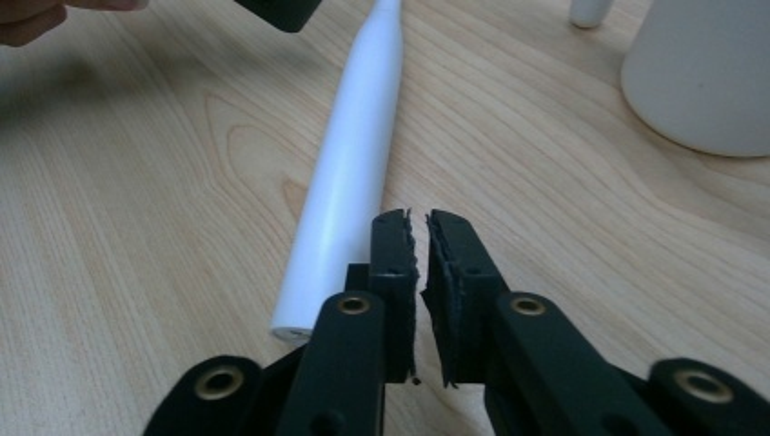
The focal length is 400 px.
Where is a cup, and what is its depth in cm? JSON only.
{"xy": [705, 73], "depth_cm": 12.6}
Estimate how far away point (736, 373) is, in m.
0.108
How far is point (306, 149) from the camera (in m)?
0.163
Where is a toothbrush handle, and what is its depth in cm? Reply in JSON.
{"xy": [351, 182], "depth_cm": 12.7}
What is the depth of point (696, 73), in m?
0.128
